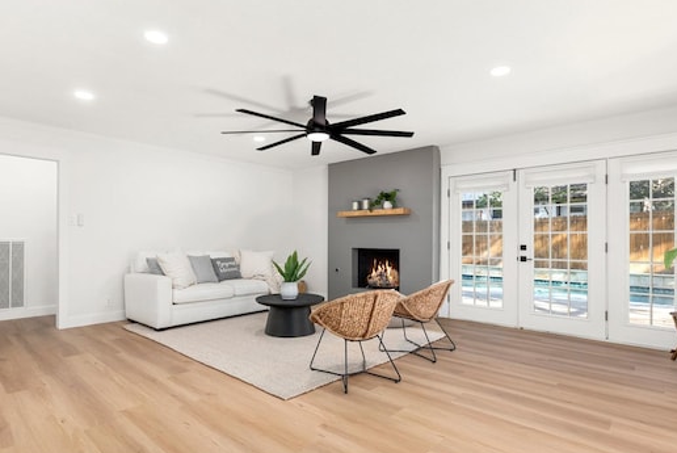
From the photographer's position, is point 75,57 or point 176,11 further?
point 75,57

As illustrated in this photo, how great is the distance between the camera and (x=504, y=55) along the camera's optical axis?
9.69 feet

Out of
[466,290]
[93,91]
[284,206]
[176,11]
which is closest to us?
[176,11]

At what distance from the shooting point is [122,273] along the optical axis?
5.08 meters

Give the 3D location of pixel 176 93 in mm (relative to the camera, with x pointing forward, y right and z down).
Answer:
(3544, -1483, -1198)

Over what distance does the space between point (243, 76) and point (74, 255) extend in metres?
3.28

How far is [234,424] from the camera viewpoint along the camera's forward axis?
2.24m

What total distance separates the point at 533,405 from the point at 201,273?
13.5ft

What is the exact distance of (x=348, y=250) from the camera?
21.4ft

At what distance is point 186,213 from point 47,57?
3.26 meters

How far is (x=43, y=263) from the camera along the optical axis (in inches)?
211

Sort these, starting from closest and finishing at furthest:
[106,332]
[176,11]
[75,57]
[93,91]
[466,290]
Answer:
1. [176,11]
2. [75,57]
3. [93,91]
4. [106,332]
5. [466,290]

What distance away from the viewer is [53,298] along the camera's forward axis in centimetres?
537

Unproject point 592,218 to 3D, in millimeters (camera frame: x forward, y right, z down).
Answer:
(4581, 2814, -75)

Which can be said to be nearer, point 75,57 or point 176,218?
point 75,57

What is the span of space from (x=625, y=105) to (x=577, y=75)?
117 centimetres

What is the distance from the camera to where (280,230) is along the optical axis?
7.30 m

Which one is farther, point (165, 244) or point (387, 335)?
point (165, 244)

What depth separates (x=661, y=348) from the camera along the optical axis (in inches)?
163

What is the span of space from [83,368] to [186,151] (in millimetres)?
3568

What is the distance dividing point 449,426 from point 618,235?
334 centimetres

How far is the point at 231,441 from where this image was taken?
6.73ft

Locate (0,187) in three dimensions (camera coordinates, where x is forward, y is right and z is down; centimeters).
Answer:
(504, -456, -53)
